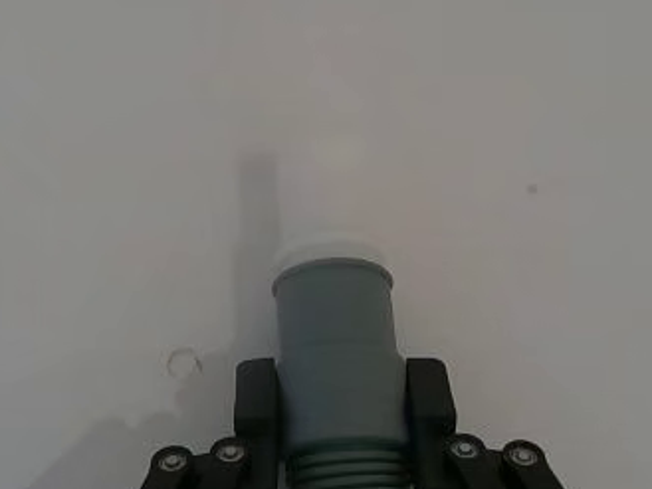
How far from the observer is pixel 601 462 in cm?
16.9

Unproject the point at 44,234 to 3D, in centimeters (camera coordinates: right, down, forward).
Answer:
(-6.6, -0.2, 18.1)

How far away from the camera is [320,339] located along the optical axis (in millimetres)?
158

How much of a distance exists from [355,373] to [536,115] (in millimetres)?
86

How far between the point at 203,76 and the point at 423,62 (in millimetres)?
56

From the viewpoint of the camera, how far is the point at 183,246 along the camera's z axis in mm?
184

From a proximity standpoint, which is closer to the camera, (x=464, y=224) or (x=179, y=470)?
(x=179, y=470)

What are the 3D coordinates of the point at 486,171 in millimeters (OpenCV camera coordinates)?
(39, -18, 193)

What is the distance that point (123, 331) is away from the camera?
175 mm

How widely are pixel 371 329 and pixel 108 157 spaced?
79mm

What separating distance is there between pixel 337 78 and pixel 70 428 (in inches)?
4.14

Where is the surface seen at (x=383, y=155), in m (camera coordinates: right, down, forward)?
(0.014, -0.021, 0.192)

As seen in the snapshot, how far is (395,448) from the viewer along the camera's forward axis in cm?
15.2

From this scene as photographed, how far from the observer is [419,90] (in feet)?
0.652

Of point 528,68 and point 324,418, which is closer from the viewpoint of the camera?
point 324,418

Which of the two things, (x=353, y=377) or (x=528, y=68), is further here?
(x=528, y=68)

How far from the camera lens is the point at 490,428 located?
0.170 metres

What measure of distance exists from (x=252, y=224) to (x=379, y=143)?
0.037 m

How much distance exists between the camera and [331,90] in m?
0.197

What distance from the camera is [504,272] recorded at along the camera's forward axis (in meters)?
0.184

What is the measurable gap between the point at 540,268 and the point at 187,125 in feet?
0.303
